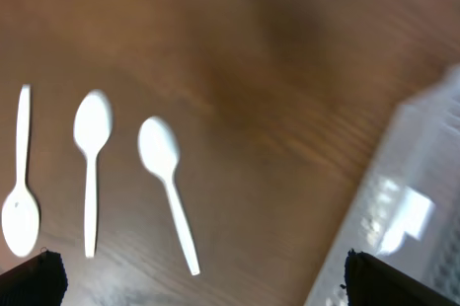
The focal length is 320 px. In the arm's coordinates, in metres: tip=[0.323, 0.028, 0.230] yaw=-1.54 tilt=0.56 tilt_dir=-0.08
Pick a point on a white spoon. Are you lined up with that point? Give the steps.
White spoon: at (158, 150)
Spot straight below the gripper: (184, 212)
Error right in the picture ≈ -0.028 m
Error up in the picture ≈ 0.064 m
Picture right, in the arm's axes = (cos(yaw), sin(yaw)) = (cos(-1.54), sin(-1.54)) = (0.031, -1.000)
Picture up, in the arm's axes = (-sin(yaw), cos(yaw)) = (1.000, 0.031)
Move = error right × picture right + error up × picture up = -0.028 × (0.031, -1.000) + 0.064 × (1.000, 0.031) = (0.063, 0.030) m
Goal = tip + move = (0.323, 0.028) + (0.063, 0.030) = (0.386, 0.058) m
Distance to move = √(0.063² + 0.030²) = 0.070 m
Lined up (within 0.02 m)? 0.070 ≥ 0.02, so no
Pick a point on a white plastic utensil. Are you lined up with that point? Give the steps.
White plastic utensil: at (20, 211)
Spot straight below the gripper: (184, 212)
Error right in the picture ≈ -0.168 m
Error up in the picture ≈ -0.001 m
Picture right, in the arm's axes = (cos(yaw), sin(yaw)) = (cos(-1.54), sin(-1.54)) = (0.031, -1.000)
Picture up, in the arm's axes = (-sin(yaw), cos(yaw)) = (1.000, 0.031)
Move = error right × picture right + error up × picture up = -0.168 × (0.031, -1.000) + (-0.001) × (1.000, 0.031) = (-0.006, 0.168) m
Goal = tip + move = (0.323, 0.028) + (-0.006, 0.168) = (0.317, 0.196) m
Distance to move = √((-0.006)² + 0.168²) = 0.168 m
Lined up (within 0.02 m)? 0.168 ≥ 0.02, so no
